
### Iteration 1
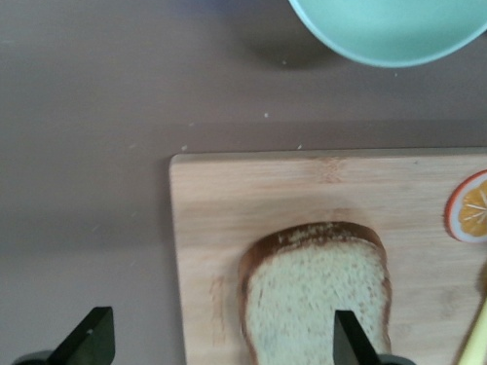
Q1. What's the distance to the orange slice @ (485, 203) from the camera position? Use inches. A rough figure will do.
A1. 10 inches

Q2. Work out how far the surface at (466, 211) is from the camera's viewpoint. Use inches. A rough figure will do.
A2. 10 inches

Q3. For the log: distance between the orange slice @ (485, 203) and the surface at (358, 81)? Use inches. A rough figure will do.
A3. 5 inches

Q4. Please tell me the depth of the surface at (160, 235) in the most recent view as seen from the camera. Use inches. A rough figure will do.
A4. 10 inches


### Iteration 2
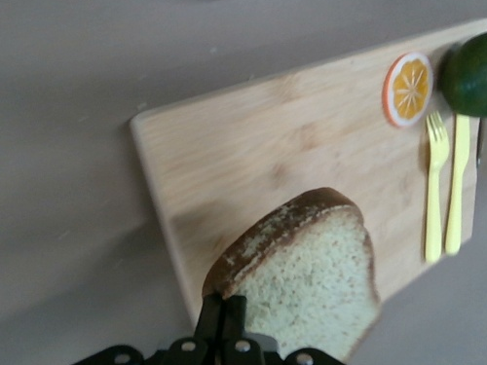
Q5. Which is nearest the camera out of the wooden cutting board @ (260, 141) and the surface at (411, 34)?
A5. the wooden cutting board @ (260, 141)

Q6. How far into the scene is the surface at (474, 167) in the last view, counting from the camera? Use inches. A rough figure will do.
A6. 15 inches

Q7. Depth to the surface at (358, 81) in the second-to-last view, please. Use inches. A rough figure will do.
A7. 9 inches


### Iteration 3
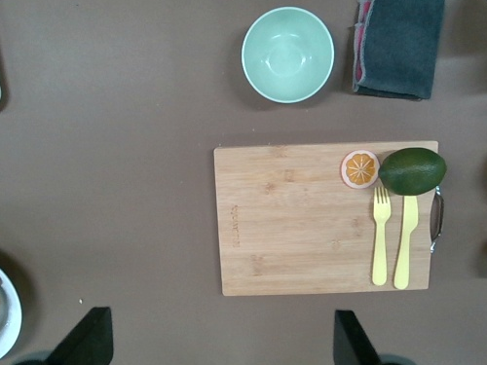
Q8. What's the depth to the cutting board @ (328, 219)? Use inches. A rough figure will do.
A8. 22 inches


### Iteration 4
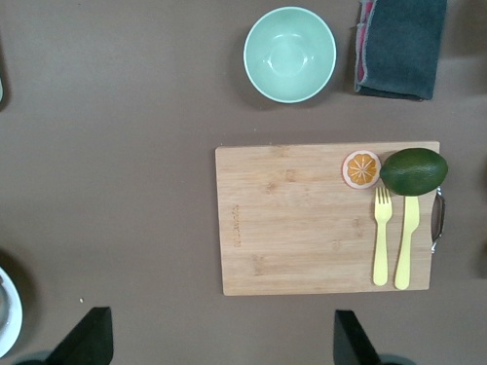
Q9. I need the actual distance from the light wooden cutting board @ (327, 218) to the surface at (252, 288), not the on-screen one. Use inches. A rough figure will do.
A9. 6 inches

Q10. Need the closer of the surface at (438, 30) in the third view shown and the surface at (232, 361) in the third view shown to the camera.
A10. the surface at (438, 30) in the third view shown

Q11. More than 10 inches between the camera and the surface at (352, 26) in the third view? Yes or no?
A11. yes


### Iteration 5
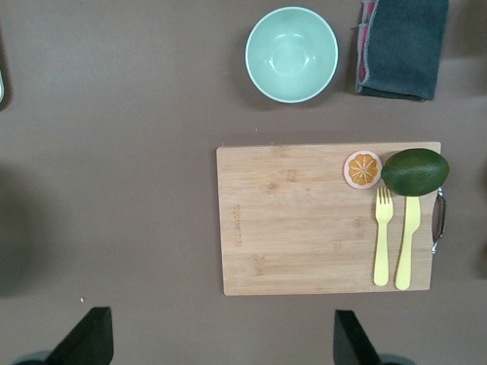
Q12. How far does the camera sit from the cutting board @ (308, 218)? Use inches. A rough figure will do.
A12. 22 inches

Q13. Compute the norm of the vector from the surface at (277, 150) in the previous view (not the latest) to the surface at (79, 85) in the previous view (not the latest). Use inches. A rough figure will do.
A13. 12 inches


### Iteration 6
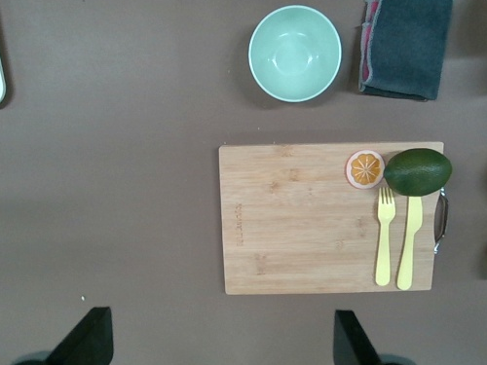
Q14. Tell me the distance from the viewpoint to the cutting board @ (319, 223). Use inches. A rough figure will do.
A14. 22 inches

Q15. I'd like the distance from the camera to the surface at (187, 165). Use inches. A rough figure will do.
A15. 23 inches

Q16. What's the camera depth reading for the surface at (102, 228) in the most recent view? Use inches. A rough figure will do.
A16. 24 inches

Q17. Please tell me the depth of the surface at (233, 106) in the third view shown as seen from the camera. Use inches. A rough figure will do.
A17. 22 inches

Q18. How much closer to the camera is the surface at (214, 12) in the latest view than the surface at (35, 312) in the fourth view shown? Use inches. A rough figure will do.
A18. 4 inches

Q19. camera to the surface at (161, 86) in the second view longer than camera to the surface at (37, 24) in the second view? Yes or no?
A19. yes

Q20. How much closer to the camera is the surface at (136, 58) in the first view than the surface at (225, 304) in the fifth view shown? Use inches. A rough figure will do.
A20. 16 inches

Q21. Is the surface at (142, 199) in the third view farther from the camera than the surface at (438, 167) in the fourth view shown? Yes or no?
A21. yes

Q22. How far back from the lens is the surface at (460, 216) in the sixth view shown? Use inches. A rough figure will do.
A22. 23 inches

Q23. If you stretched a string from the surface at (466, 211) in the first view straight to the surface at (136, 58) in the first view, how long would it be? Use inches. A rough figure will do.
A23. 9 inches

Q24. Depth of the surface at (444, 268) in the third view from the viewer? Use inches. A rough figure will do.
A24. 23 inches

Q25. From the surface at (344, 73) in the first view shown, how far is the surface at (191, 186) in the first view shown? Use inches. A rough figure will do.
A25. 5 inches

